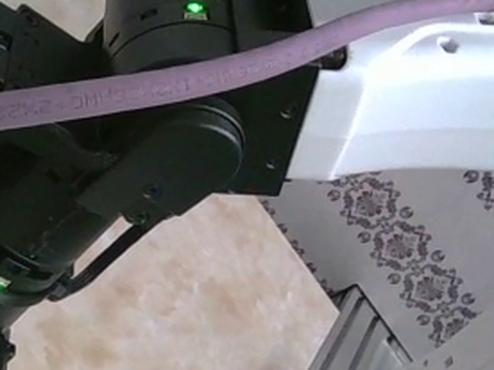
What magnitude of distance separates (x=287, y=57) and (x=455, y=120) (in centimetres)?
6.6

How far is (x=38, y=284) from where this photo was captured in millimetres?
278

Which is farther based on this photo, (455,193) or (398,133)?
(455,193)

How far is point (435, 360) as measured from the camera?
463mm

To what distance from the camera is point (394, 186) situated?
0.805 meters

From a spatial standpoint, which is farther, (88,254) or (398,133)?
(88,254)

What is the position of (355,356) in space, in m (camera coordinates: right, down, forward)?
(0.116, 0.185, 0.763)

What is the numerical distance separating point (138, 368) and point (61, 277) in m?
0.243

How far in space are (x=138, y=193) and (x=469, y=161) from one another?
0.117 m

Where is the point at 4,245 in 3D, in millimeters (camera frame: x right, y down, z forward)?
(-93, 23, 262)

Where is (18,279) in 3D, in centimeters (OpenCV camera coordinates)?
(-9.1, 3.7, 27.0)

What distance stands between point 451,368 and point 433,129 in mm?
248

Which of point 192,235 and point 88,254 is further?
point 192,235

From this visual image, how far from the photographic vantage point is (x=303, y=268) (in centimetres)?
78.3

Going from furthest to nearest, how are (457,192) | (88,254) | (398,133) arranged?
(457,192) > (88,254) > (398,133)

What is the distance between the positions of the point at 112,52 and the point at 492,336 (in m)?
0.292

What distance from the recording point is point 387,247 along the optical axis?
0.828 meters

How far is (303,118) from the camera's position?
227 mm

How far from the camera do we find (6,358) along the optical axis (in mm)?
306

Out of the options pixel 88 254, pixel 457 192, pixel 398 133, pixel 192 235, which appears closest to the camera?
pixel 398 133

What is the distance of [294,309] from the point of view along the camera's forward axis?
721 millimetres

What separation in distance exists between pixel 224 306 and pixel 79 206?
39.7 cm

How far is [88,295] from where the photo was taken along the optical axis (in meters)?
0.510
